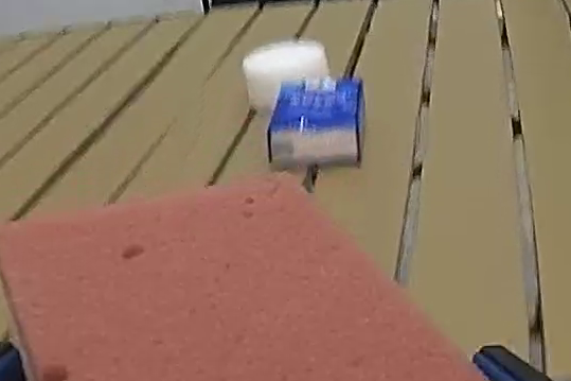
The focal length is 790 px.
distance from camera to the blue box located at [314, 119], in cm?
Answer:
Roughly 46.8 centimeters.
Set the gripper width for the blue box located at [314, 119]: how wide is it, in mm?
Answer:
Roughly 55 millimeters.
